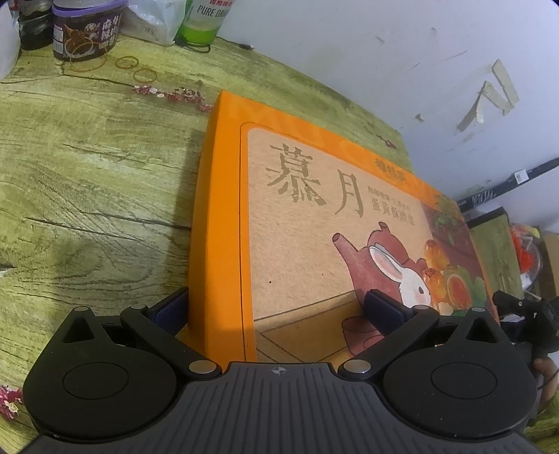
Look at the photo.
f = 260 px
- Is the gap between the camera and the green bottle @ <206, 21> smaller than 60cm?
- yes
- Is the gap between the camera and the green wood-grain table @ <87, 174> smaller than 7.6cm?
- no
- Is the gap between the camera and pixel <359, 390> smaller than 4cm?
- no
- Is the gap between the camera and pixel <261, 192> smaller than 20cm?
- yes
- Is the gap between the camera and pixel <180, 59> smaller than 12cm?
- no
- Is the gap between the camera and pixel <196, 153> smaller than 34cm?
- yes
